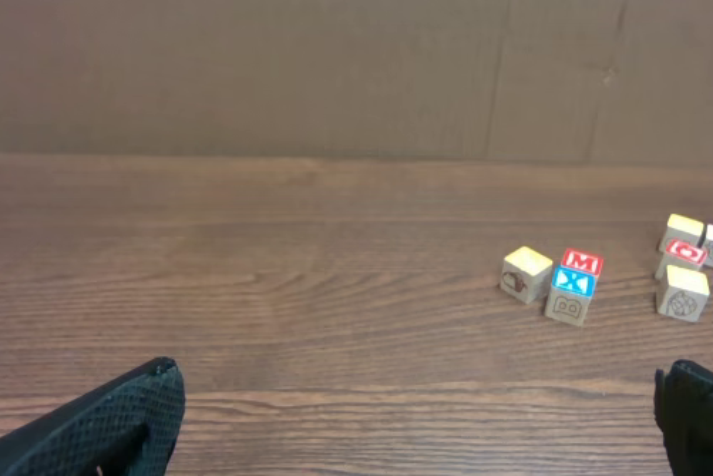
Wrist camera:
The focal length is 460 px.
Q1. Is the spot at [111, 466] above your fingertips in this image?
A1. no

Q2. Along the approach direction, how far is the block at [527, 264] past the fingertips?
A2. 10 in

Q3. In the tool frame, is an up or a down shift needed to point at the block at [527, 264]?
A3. down

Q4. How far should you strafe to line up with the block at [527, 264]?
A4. 3 in to the right

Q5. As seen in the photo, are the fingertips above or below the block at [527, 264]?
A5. below

